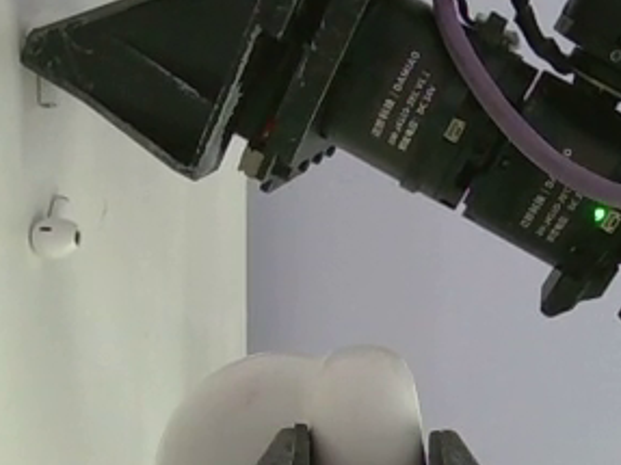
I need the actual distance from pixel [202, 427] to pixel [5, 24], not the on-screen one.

19.1 cm.

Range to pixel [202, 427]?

15.3 cm.

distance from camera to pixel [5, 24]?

29.4 cm.

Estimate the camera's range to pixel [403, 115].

27.8 cm.

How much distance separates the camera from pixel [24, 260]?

29.9 cm.

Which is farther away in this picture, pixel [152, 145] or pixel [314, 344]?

Pixel [314, 344].

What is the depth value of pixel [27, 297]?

30.0 cm.

